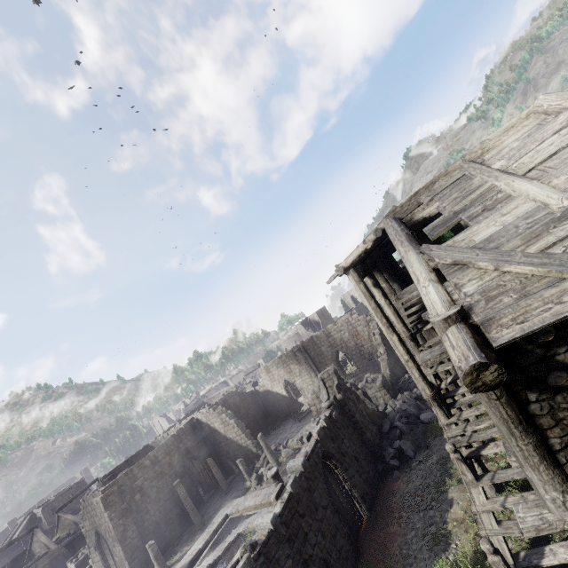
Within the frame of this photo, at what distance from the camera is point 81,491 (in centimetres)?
3606

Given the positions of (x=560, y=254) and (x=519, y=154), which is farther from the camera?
(x=519, y=154)

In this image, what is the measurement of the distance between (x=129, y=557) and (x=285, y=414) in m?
20.0

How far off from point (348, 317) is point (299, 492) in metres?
21.8

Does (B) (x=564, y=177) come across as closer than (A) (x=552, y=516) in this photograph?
No

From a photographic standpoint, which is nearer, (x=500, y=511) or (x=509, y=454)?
(x=509, y=454)

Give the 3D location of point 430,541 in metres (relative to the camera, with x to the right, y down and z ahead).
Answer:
(4.99, 8.76, 9.65)

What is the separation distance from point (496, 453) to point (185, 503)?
22638mm

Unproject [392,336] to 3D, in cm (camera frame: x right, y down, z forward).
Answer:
(383, 186, 1000)

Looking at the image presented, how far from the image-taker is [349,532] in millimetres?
11344

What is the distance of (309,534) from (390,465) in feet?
21.3

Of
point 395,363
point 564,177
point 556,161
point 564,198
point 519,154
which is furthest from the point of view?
point 395,363

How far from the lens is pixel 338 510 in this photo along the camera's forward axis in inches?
469

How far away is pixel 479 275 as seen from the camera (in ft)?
17.0

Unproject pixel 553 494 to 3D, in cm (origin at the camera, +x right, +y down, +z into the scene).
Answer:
(408, 319, 430)

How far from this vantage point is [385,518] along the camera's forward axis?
39.2ft

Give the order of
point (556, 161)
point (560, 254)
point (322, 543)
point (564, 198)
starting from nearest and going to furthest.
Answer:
point (560, 254) < point (564, 198) < point (556, 161) < point (322, 543)

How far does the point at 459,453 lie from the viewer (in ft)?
27.3

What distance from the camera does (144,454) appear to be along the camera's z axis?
110 feet

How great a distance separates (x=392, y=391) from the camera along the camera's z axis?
20953mm

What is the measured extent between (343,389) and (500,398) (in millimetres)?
12544

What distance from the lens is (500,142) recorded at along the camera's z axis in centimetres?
774

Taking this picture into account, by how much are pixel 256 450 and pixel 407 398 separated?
15.7m
